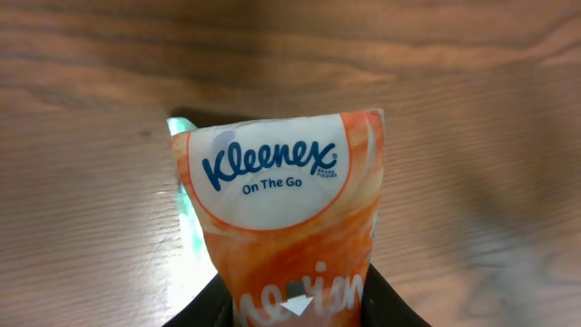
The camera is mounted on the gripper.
As for the point at (110, 68) and the point at (302, 174), the farther away is the point at (110, 68).
The camera sees the point at (109, 187) at a depth of 16 cm.
Between the point at (2, 64) and the point at (83, 85), the distance is 3 cm.
The camera is separated from the point at (92, 23) by 15 cm.
Measured from the camera, the point at (2, 64) is 14 cm away.
Measured from the camera, the point at (122, 306) is 18 cm away.
